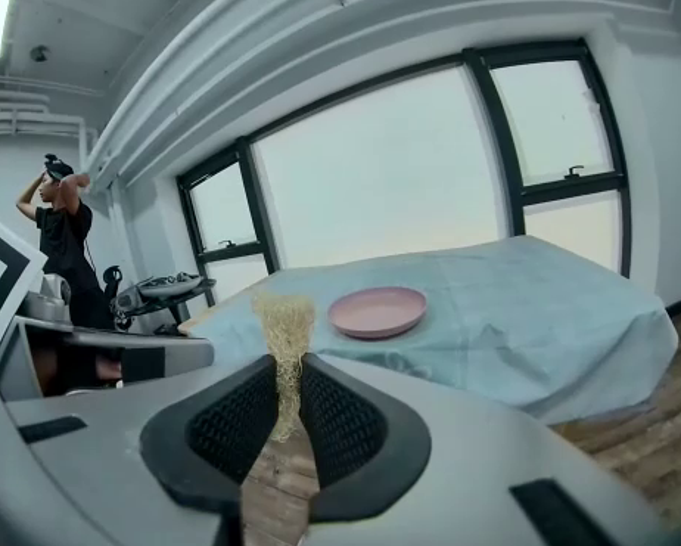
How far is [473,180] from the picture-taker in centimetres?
123.4

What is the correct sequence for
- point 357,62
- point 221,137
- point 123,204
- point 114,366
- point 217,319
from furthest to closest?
point 123,204 > point 221,137 > point 357,62 > point 217,319 > point 114,366

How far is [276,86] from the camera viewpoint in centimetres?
101.1

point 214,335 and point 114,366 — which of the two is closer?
point 114,366

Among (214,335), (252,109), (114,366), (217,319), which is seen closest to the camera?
(114,366)

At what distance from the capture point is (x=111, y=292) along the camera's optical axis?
4.414 feet

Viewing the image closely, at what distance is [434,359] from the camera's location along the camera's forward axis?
430 mm

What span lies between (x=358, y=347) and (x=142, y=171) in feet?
8.288

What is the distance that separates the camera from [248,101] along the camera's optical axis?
1.080 m

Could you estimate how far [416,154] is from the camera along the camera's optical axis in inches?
50.09

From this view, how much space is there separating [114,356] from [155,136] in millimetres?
1994

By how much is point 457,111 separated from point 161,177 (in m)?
2.498

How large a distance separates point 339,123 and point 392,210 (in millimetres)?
687

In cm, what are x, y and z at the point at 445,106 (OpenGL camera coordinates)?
(69.2, 96.8, -112.5)

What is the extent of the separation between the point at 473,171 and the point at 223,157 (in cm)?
187.9

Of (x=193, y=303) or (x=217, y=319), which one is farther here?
(x=193, y=303)

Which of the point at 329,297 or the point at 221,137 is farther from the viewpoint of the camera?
the point at 221,137

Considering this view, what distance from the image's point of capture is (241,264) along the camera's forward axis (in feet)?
6.156

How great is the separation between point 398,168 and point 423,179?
6.60 inches

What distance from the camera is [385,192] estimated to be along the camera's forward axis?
1.401 metres

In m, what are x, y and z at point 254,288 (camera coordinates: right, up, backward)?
(-0.423, -0.084, -1.051)

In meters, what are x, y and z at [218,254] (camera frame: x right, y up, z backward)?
(-1.147, 0.159, -1.901)

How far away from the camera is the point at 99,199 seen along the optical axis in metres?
1.502
